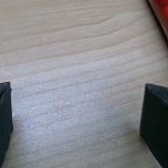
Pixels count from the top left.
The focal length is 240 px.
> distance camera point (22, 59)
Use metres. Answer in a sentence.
In this image, the depth of point (22, 59) is roughly 0.125 metres.
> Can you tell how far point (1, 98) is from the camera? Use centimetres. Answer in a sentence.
From the viewpoint of this photo, point (1, 98) is 8.0 centimetres away.
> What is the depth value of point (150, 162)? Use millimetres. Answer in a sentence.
Point (150, 162) has a depth from the camera of 108 millimetres.
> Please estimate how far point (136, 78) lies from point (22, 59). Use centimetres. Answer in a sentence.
Taking depth into account, point (136, 78) and point (22, 59) are 6.1 centimetres apart.
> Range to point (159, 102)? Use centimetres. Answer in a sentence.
Point (159, 102) appears at a camera distance of 8.5 centimetres.
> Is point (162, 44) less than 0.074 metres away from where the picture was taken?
no
